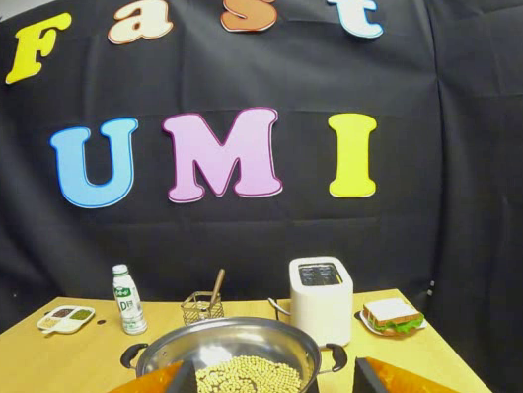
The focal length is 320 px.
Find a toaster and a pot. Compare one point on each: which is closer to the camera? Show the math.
Toaster: pixel (321, 296), depth ≈ 62.5 cm
Pot: pixel (227, 350), depth ≈ 55.3 cm
Compare the depths: 55.3 < 62.5
Closer: pot
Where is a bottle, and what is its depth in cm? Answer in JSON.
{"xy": [128, 299], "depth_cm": 73.4}
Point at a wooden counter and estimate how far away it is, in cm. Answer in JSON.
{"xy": [33, 375], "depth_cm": 48.9}
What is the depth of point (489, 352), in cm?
88.7
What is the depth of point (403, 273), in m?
1.17
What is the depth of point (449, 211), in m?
1.14
